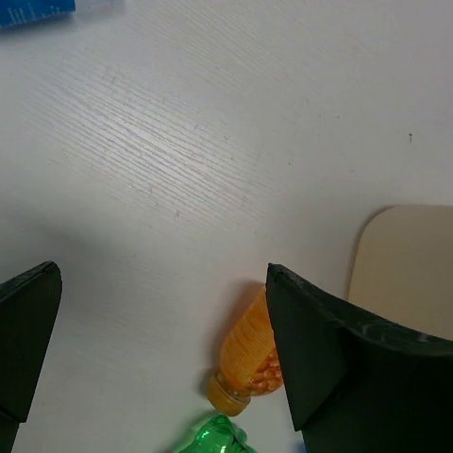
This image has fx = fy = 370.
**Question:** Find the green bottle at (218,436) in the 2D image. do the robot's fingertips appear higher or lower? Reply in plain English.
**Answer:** The robot's fingertips are higher in the 2D image.

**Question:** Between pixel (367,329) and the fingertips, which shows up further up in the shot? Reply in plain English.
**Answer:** The fingertips are further up in the shot.

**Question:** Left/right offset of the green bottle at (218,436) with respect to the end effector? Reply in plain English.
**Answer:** Roughly 4.5 cm to the right.

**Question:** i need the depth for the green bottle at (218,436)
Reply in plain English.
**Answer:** 33.7 cm from the camera.

